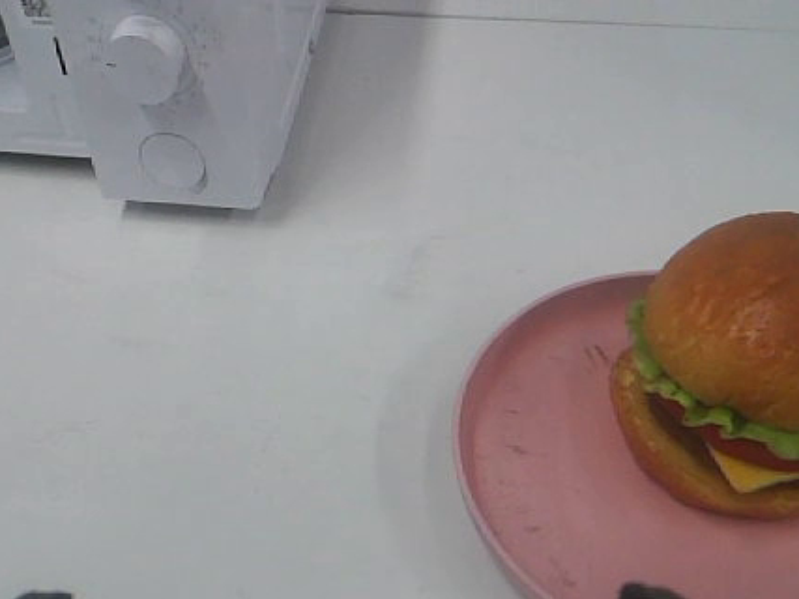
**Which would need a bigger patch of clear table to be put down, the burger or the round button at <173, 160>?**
the burger

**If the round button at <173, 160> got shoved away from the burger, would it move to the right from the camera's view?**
no

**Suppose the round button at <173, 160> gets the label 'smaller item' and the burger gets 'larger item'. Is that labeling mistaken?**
no

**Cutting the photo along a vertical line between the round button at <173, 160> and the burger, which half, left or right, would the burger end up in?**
right

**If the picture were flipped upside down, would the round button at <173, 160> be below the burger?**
yes

